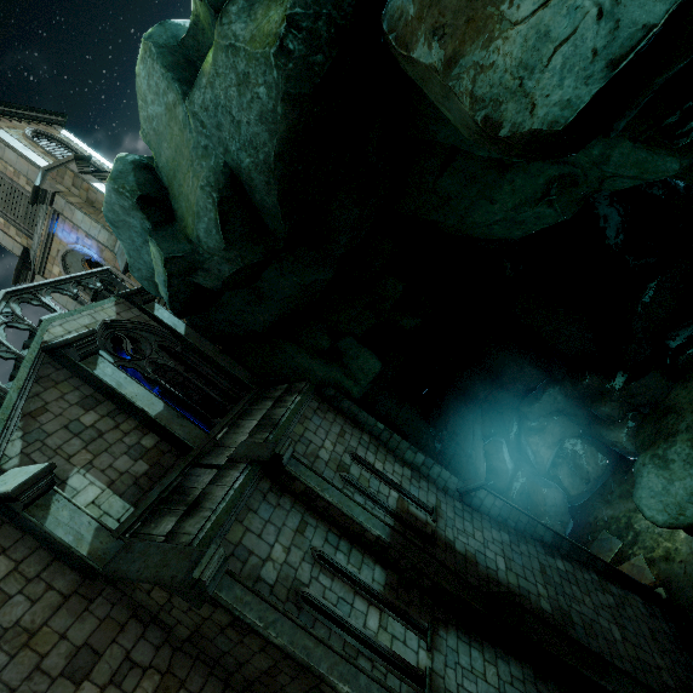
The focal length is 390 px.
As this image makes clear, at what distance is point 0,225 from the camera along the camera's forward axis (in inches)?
713

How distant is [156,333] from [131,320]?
0.82 meters

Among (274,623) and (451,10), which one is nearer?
(451,10)

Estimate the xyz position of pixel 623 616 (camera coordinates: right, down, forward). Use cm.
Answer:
(825, 805, 1210)

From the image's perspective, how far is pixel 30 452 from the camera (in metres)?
7.61

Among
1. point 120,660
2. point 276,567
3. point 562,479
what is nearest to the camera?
point 120,660

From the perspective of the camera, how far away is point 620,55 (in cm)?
387

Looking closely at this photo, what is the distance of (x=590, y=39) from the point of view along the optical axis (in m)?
3.87

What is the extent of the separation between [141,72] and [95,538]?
8.62 meters

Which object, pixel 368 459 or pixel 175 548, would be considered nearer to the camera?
pixel 175 548

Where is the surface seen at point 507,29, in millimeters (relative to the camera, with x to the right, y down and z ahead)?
(1675, -3326, 4025)

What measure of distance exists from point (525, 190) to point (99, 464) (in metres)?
11.3

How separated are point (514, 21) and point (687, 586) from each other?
17214mm

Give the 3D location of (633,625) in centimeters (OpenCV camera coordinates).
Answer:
(843, 823, 1196)

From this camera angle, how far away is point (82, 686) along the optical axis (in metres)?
5.75

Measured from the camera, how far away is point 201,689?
256 inches

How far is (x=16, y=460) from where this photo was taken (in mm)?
7349

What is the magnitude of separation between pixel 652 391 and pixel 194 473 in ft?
62.1

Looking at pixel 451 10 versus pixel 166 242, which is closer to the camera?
pixel 451 10

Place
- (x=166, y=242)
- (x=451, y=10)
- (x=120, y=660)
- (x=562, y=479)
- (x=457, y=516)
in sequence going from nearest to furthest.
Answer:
(x=451, y=10)
(x=120, y=660)
(x=166, y=242)
(x=457, y=516)
(x=562, y=479)

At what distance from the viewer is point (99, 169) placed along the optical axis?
19.3 meters

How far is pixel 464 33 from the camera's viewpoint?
166 inches

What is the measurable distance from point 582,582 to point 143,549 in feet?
42.0
